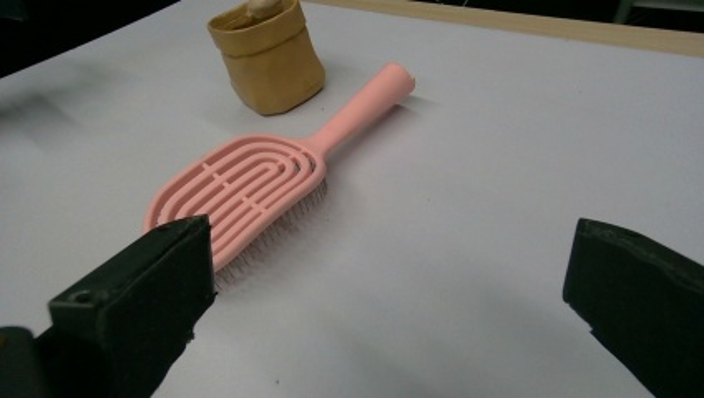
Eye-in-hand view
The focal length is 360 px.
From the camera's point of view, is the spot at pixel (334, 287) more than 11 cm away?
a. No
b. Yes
b.
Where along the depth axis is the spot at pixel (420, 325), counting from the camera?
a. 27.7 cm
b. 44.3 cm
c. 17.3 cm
c.
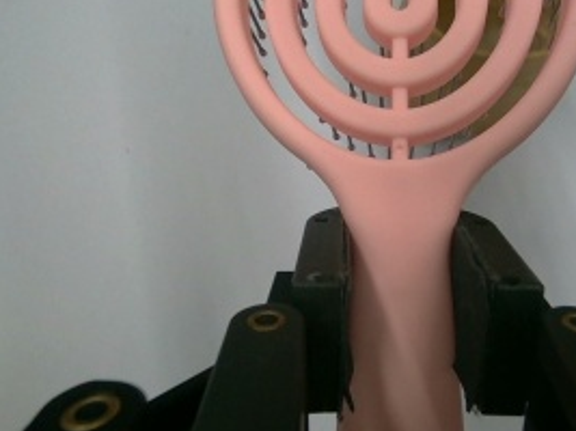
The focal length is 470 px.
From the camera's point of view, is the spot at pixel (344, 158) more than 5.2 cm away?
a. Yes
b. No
a.
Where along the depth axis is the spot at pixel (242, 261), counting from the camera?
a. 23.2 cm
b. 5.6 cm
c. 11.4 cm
a.
